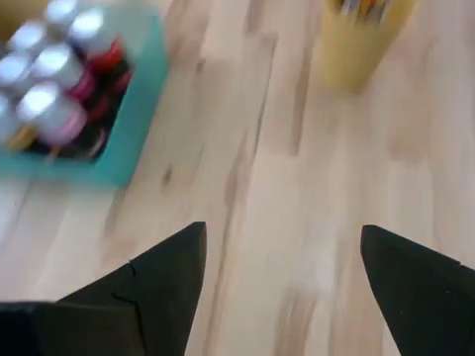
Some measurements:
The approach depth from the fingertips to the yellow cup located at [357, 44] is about 206 mm.
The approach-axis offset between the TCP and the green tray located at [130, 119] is 202 mm.
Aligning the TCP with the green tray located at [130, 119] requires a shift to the left.
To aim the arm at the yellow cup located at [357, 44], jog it 78 mm right and 72 mm up.
